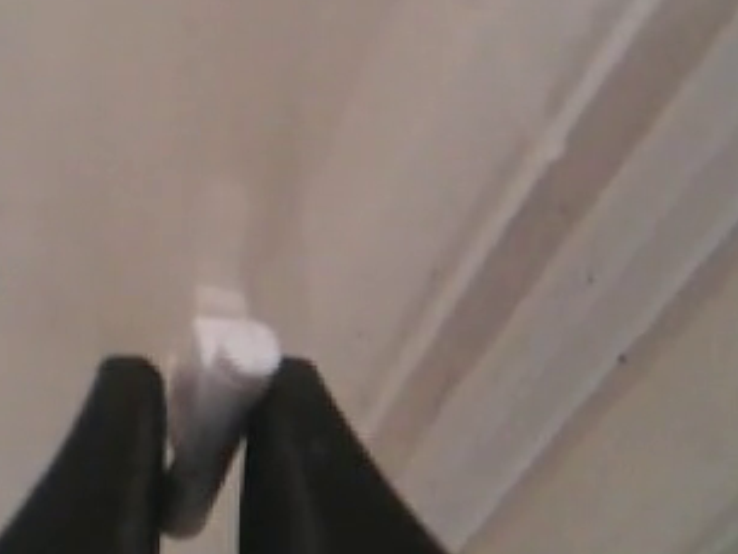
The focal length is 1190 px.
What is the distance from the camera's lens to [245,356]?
111 millimetres

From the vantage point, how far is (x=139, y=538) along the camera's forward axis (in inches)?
3.34

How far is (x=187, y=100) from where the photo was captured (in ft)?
0.505

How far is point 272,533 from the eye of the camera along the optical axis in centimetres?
8.7

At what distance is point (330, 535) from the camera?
0.087 metres
